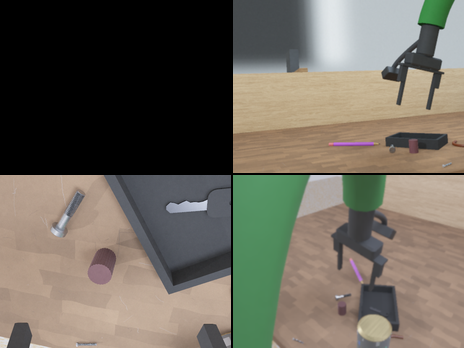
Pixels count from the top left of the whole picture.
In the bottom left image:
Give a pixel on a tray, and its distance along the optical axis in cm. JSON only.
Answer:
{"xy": [190, 234], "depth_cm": 18.6}

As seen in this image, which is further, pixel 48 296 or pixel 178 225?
pixel 48 296

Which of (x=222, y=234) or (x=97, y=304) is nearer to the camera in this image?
(x=222, y=234)

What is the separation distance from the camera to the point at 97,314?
0.25 m

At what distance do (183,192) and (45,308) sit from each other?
0.628 ft

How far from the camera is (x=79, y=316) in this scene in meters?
0.26

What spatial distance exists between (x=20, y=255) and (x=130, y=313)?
13.0 cm

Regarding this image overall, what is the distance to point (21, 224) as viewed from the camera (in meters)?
0.20

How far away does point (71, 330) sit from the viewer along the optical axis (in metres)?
0.27

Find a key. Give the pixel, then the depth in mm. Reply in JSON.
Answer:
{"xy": [211, 204], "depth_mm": 169}

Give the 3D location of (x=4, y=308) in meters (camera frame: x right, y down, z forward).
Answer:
(-0.136, 0.058, 0.266)

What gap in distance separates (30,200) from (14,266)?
3.05 inches

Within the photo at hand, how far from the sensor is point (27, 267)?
22.9 cm

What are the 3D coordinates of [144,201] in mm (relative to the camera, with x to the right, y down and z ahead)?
(23, -47, 177)

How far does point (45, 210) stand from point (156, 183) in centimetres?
9.7

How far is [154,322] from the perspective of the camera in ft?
0.80

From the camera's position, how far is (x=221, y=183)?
6.46 inches

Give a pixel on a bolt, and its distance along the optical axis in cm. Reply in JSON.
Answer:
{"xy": [67, 215], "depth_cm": 18.2}

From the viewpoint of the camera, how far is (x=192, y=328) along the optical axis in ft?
0.79

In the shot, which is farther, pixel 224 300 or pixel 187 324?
pixel 187 324

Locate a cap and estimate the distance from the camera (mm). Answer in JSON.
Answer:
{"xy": [102, 266], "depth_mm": 181}
